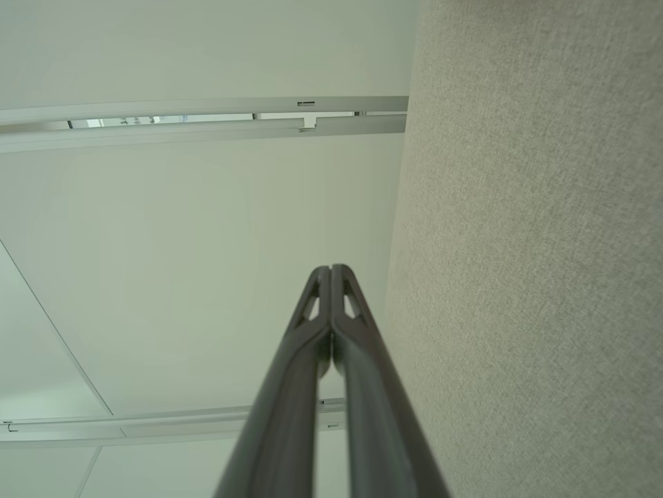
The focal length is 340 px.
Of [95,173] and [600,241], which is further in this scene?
[95,173]

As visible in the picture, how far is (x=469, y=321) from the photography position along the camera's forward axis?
0.876 ft

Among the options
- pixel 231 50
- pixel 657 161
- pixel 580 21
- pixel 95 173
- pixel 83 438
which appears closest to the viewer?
pixel 657 161

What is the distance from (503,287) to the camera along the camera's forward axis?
22.2 centimetres

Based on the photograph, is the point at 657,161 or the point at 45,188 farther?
the point at 45,188

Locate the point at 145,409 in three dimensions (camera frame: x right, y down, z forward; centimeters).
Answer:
(-67.1, 58.2, 120.1)

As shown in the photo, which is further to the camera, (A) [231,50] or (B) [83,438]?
(B) [83,438]

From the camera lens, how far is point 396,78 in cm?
68.2

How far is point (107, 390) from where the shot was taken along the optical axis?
112.7 cm

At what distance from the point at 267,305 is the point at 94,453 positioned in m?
0.92

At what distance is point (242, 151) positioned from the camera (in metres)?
0.73

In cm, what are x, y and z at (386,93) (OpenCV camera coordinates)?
(11.3, -31.8, 69.7)

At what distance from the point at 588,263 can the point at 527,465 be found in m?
0.14

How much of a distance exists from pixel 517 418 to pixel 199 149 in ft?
2.36

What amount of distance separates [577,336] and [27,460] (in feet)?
5.79

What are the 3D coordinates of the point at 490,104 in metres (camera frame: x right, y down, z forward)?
(0.104, -0.094, 0.222)

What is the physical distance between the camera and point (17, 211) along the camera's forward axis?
75.6 centimetres

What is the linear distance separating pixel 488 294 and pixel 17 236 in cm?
103.8

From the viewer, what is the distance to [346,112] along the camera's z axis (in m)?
0.71

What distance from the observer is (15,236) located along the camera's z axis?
0.79 m

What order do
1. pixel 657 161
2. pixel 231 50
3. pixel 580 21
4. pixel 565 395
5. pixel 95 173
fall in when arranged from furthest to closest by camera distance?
pixel 95 173
pixel 231 50
pixel 565 395
pixel 580 21
pixel 657 161

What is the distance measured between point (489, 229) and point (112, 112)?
74.1 cm

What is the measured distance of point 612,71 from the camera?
0.455 feet
